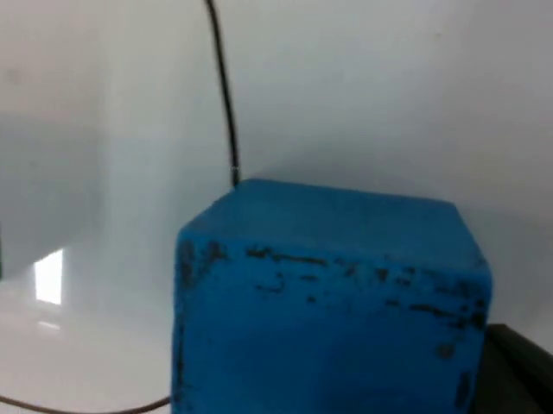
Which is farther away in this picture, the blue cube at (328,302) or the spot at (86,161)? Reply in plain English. The spot at (86,161), by depth.
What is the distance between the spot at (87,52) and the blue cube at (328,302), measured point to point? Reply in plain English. My estimate is 9.5cm.
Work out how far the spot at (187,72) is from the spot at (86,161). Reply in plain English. Around 3.8cm, point to point.
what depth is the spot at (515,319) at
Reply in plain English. 13.2cm.
